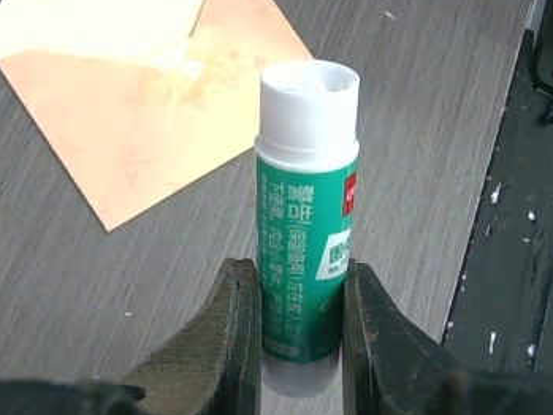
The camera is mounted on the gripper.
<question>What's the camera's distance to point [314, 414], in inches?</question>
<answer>It's about 13.3 inches away.</answer>
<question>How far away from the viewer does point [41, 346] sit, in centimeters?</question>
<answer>Around 31.6 centimeters.</answer>
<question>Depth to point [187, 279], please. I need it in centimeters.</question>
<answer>About 33.9 centimeters.</answer>
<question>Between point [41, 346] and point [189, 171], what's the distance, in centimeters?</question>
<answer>Best guess: 11.7 centimeters.</answer>
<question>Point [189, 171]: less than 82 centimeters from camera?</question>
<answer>Yes.</answer>
